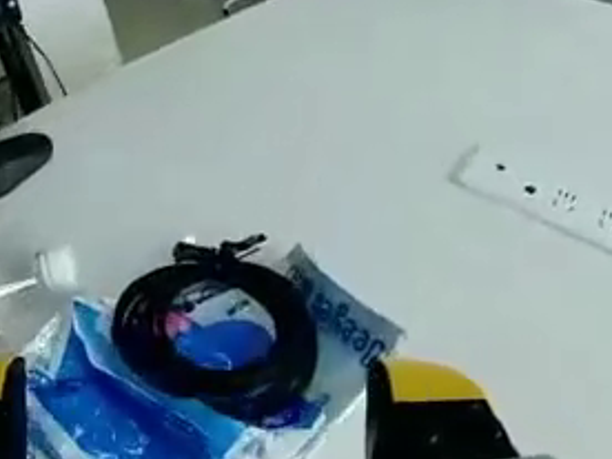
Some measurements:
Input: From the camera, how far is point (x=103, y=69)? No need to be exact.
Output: About 185 centimeters
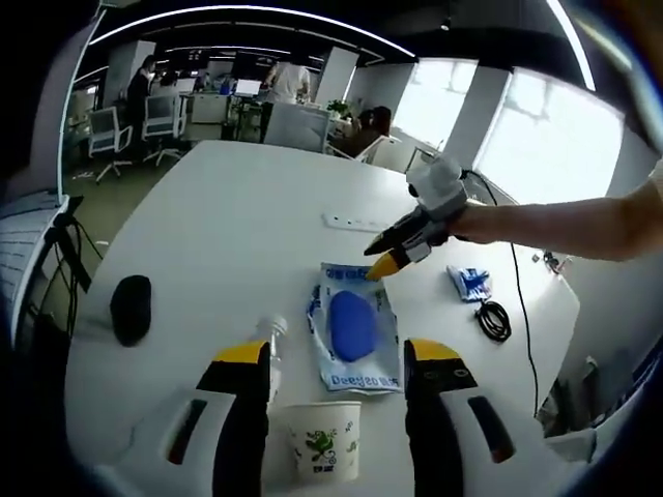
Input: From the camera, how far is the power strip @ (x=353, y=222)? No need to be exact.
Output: About 53 centimeters
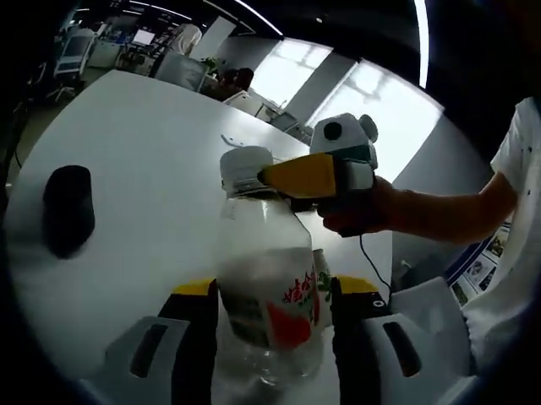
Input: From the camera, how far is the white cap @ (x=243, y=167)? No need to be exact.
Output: About 9 centimeters
